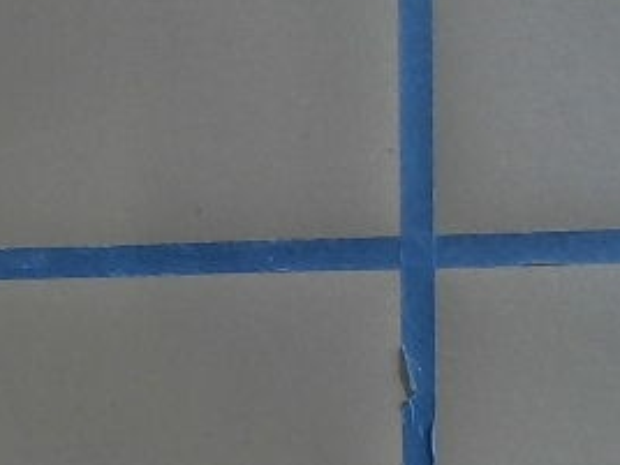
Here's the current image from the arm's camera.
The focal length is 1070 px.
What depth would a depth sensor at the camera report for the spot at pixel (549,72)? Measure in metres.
0.328
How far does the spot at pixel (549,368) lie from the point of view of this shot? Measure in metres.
0.318
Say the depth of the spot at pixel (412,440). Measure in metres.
0.319
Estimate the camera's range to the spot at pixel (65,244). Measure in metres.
0.336
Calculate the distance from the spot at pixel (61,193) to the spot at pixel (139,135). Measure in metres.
0.031
